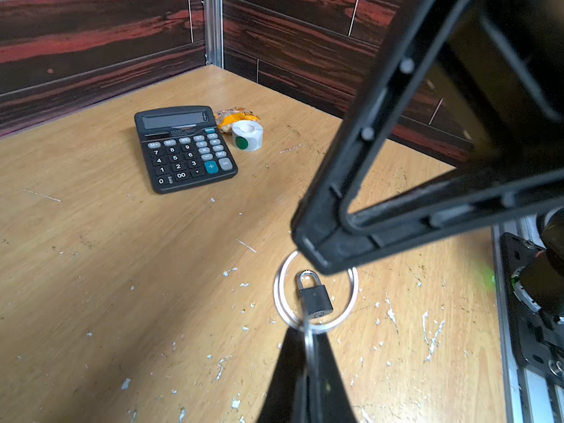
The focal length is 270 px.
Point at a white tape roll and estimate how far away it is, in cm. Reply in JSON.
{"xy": [248, 130], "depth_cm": 46.5}
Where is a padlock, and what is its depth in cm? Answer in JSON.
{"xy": [317, 304], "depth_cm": 28.5}
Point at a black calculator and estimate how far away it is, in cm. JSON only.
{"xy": [187, 155], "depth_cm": 39.9}
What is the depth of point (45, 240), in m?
0.29
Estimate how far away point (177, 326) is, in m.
0.26
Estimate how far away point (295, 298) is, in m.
0.30
